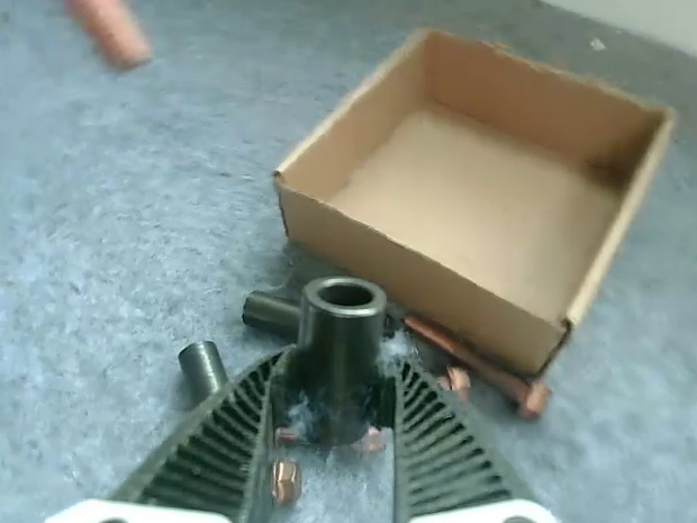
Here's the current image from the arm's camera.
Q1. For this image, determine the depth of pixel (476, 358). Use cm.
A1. 23.2 centimetres

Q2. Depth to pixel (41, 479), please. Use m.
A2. 0.216 metres

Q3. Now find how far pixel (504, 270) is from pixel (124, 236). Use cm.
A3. 21.3 centimetres

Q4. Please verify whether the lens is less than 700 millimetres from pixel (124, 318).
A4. yes

